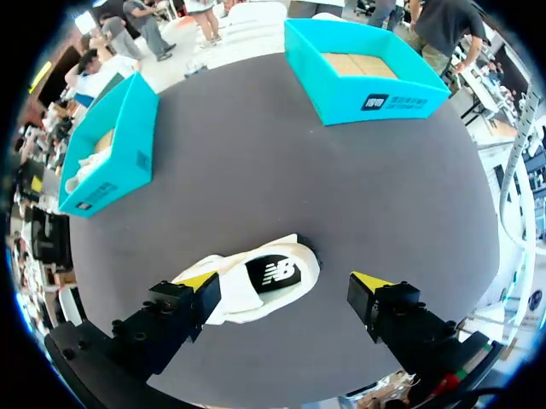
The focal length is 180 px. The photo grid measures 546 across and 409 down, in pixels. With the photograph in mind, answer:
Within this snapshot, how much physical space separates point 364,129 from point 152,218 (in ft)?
1.695

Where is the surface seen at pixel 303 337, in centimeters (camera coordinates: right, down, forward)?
(3.6, 24.8, 28.1)

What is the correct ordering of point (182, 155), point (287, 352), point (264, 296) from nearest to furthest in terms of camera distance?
point (264, 296) → point (287, 352) → point (182, 155)

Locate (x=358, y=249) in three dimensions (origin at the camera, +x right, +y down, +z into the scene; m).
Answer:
(0.138, 0.074, 0.309)

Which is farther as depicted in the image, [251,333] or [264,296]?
[251,333]

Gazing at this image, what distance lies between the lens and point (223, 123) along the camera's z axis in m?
0.352

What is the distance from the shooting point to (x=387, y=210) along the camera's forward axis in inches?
12.62

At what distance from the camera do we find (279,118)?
1.157 ft

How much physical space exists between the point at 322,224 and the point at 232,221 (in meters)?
0.164

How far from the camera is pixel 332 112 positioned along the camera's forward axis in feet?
1.004

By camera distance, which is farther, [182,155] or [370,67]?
[370,67]

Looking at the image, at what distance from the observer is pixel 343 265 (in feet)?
0.999

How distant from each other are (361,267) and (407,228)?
5.28 inches

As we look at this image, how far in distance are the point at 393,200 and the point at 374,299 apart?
32.0 cm

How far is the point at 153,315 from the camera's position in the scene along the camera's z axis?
2.05 inches

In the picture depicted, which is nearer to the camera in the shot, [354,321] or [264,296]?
[264,296]

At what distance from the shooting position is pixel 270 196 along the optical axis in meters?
0.325

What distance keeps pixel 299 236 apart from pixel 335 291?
0.126 meters

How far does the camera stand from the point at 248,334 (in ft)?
0.926

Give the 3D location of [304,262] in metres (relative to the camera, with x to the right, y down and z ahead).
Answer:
(0.022, 0.061, 0.198)

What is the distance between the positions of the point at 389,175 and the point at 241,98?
38.5 cm

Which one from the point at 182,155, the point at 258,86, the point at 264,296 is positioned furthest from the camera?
the point at 258,86

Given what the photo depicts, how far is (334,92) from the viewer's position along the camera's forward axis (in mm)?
248
